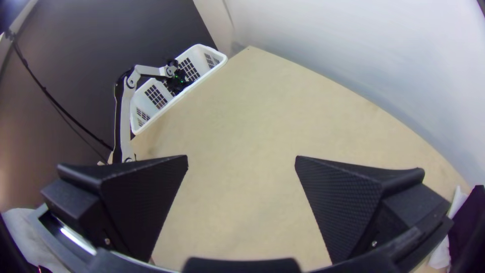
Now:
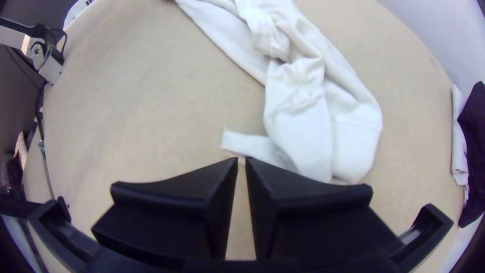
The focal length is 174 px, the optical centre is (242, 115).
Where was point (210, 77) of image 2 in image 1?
[277, 238]
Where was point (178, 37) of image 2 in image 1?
[256, 206]
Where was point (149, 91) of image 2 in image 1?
[243, 241]
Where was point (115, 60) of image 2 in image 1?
[211, 211]
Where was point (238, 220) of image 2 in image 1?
out of view
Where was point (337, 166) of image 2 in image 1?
out of view
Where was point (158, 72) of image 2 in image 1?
[247, 230]
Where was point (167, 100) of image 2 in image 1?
[255, 248]
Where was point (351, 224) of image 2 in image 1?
on the gripper
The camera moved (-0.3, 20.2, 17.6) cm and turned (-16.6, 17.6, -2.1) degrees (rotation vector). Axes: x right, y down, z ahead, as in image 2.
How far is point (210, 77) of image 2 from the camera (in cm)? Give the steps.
In image 1: (277, 238)
Lens distortion: too large to triangulate
Depth ~ 18.0 cm
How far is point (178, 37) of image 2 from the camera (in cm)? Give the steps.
In image 1: (256, 206)
Lens distortion: too large to triangulate
Depth ~ 20.8 cm
